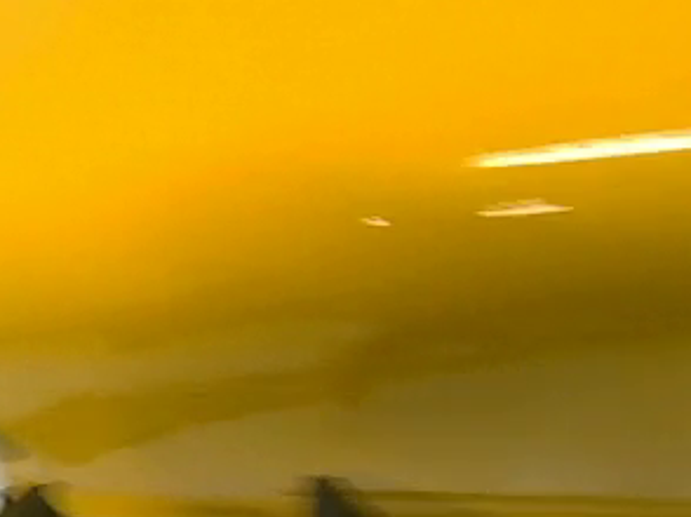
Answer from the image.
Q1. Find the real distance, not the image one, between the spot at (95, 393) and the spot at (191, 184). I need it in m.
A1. ~0.040 m

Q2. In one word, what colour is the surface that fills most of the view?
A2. Yellow

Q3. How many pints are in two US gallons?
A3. There are 16 US pints in two US gallons.

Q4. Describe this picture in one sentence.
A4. A blurry close-up shows a smooth, glossy yellow surface with bright streaks of reflected light on the right and small dark shapes along the bottom edge.

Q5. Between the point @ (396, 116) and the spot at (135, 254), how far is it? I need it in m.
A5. ~0.040 m

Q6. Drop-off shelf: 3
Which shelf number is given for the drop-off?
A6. The drop-off shelf is number 3.

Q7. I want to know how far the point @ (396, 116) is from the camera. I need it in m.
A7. ~0.119 m

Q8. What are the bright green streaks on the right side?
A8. The bright streaks on the right are whitish, not green, and look like reflected light.

